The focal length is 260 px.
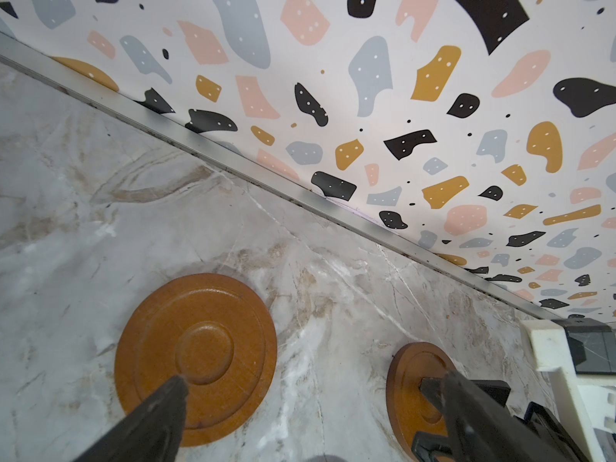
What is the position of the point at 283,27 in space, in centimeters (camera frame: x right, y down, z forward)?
(-1.7, -13.8, 19.7)

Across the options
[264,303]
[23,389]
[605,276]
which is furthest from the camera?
[605,276]

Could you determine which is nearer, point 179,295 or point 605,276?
point 179,295

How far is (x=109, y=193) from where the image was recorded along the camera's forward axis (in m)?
0.208

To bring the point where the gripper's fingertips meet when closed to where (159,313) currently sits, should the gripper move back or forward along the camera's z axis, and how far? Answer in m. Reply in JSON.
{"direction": "forward", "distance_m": 0.092}

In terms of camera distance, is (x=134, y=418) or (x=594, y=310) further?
(x=594, y=310)

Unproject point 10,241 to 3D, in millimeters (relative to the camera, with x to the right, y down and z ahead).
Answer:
(-192, 7, 171)

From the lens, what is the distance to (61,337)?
0.539 feet

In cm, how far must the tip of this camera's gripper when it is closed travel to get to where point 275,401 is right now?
13.8

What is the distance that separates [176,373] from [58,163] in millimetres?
171

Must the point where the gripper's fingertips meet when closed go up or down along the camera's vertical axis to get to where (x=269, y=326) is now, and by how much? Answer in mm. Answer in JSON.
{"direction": "down", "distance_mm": 19}

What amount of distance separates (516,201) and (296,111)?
26.7cm

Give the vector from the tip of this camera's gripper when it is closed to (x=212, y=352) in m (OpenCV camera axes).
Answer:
(-0.072, 0.030, 0.101)

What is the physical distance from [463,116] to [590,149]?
122mm

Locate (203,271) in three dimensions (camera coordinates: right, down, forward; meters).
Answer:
(-0.088, 0.032, 0.218)

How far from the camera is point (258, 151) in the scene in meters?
0.295

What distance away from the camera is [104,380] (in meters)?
0.165

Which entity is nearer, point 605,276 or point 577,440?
point 577,440

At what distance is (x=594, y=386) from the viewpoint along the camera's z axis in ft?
0.551

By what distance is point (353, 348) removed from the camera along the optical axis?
9.94 inches

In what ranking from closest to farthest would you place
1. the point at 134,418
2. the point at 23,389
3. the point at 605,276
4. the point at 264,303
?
1. the point at 134,418
2. the point at 23,389
3. the point at 264,303
4. the point at 605,276

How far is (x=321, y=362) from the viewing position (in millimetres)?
232

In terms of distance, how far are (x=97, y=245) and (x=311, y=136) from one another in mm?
202

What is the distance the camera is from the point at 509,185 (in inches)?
10.98

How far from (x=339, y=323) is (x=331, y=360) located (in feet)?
0.111

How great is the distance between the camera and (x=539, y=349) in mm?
180

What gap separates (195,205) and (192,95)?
0.330ft
